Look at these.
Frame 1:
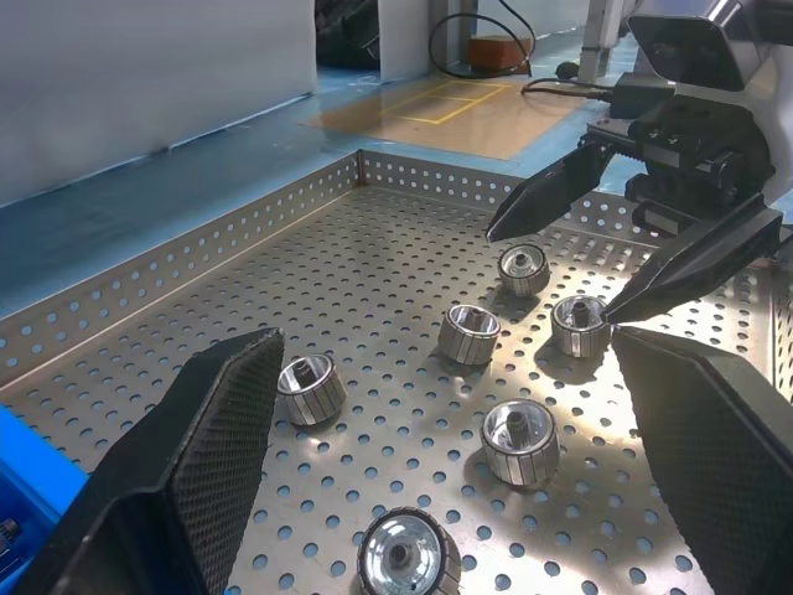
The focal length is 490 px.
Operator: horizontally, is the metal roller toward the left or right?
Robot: right
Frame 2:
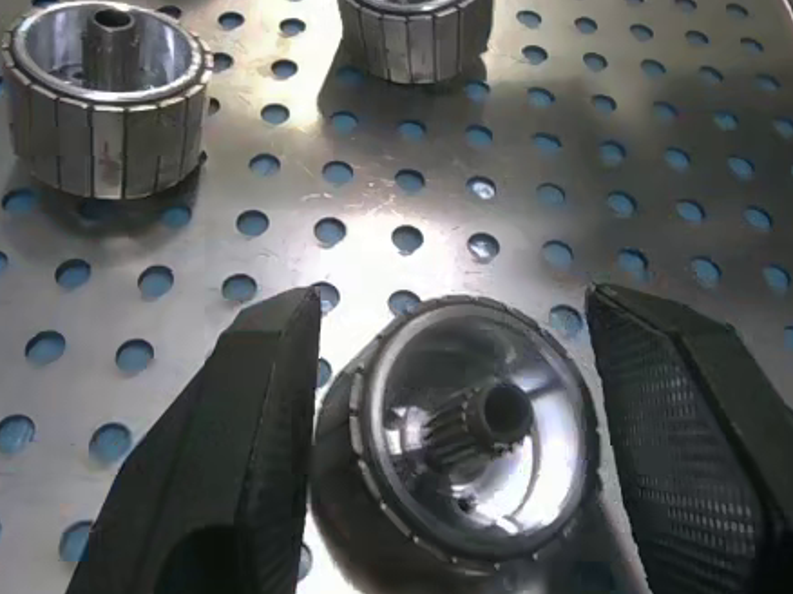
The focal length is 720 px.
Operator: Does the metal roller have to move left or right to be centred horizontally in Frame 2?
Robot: right
